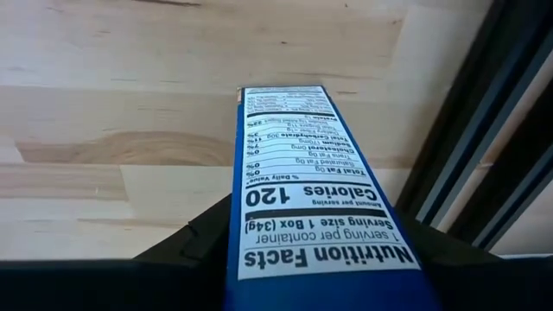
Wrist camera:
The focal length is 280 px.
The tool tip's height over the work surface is 6 centimeters.
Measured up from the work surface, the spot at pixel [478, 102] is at 2 centimeters.
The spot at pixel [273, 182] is 7 centimeters above the work surface.
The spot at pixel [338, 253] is 10 centimeters above the work surface.
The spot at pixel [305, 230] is 9 centimeters above the work surface.
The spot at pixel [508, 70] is 2 centimeters above the work surface.
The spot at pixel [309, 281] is 10 centimeters above the work surface.
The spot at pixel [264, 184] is 7 centimeters above the work surface.
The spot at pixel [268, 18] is 0 centimeters above the work surface.
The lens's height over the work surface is 13 centimeters.
